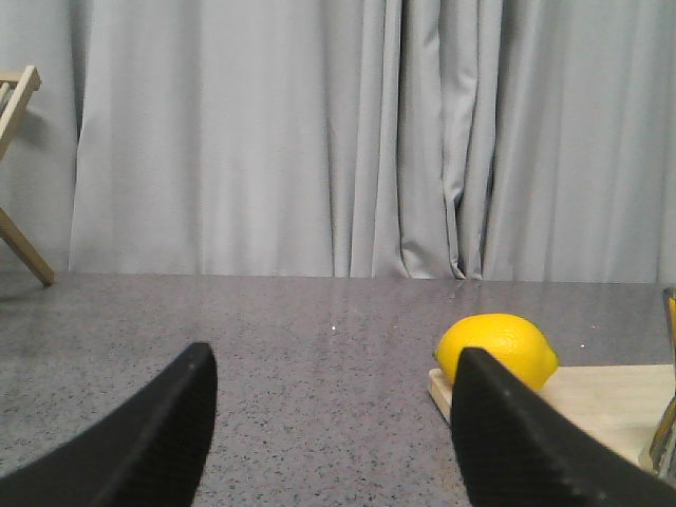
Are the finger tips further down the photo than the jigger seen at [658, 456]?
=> Nope.
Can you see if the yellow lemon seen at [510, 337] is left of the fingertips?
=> Nope.
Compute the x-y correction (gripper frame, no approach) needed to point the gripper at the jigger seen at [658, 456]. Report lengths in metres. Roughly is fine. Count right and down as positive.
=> (0.21, 0.18)
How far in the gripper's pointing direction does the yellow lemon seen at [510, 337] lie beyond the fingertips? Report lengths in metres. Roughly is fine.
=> 0.24
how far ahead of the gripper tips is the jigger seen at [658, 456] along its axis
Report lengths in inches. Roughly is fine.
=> 6
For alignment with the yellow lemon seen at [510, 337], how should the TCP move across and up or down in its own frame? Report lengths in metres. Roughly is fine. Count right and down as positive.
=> (0.13, 0.14)
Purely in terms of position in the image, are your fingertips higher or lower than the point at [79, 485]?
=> Higher.
